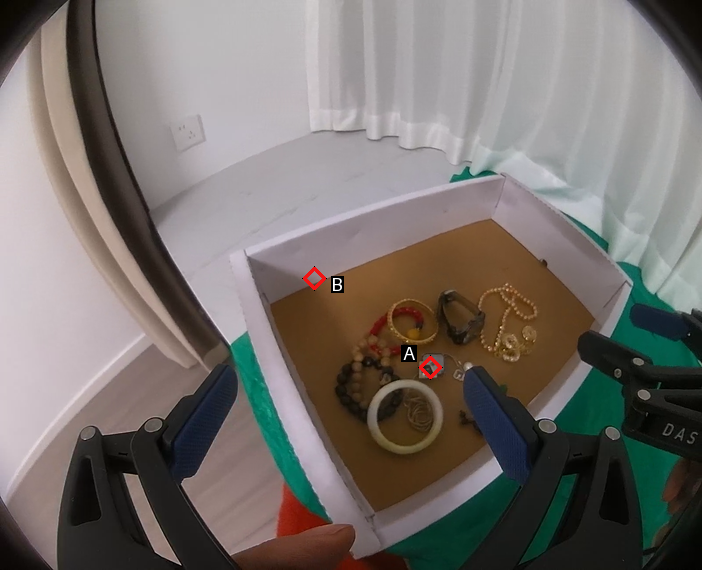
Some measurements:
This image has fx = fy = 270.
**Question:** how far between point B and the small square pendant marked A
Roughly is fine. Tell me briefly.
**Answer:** I get 19 cm.

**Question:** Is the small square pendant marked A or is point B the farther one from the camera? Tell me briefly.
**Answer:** Point B is the farther one.

